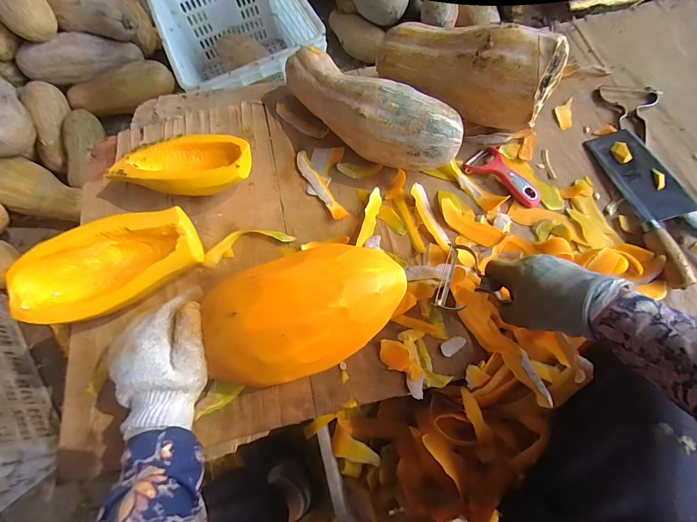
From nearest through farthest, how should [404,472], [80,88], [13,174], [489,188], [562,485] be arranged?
1. [562,485]
2. [404,472]
3. [489,188]
4. [13,174]
5. [80,88]

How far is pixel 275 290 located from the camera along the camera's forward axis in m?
0.35

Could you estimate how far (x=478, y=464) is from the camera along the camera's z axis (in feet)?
1.42

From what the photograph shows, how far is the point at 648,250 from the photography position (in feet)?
1.55

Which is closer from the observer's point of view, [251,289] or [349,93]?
[251,289]

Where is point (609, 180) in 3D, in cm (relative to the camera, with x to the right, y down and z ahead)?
(41.5, -12.8, 52.4)

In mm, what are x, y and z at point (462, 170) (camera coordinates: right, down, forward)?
(188, -149, 547)

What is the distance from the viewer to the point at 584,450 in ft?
1.17

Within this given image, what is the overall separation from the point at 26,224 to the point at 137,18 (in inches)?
27.33

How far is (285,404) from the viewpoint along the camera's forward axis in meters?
0.44

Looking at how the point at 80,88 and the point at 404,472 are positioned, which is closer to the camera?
the point at 404,472

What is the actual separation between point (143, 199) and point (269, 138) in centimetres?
23.8

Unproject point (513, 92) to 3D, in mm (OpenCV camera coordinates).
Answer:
(239, -244, 479)

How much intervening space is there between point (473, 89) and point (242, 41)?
83.6 centimetres

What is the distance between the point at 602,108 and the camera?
0.58 metres

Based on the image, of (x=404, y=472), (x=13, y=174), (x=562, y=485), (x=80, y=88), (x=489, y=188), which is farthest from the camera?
(x=80, y=88)

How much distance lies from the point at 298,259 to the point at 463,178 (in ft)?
1.07

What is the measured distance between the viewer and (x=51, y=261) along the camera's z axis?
0.46 m

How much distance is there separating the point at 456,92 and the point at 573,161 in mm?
230

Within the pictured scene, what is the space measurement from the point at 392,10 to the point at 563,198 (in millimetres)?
812

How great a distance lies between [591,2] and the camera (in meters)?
1.15

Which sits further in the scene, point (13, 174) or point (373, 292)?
point (13, 174)

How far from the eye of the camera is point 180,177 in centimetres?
49.1
